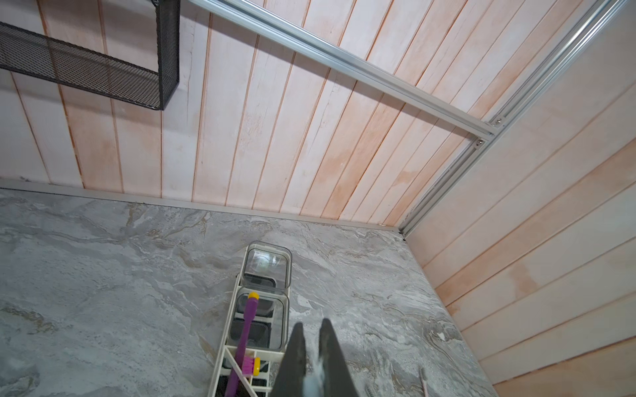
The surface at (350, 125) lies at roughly 51.3 centimeters from the camera.
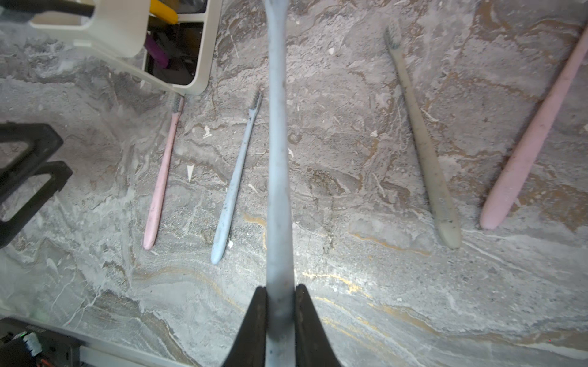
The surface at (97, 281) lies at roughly 30.3 centimeters from the camera.
